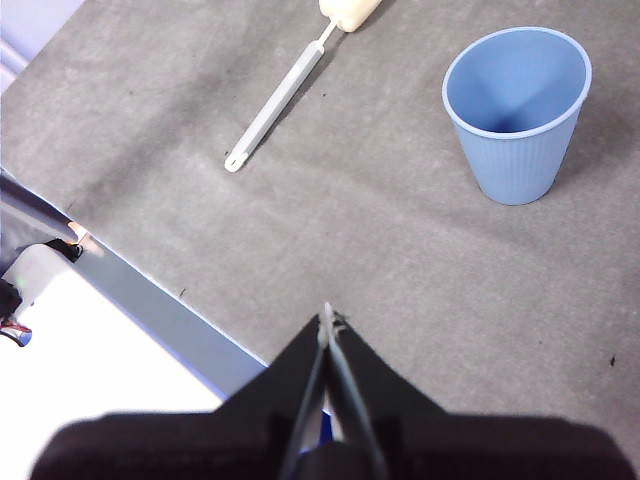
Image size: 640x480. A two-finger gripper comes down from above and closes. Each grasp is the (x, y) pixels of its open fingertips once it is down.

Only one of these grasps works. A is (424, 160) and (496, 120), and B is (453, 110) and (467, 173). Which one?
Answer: A

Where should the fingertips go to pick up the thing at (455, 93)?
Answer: [[441, 116], [593, 102]]

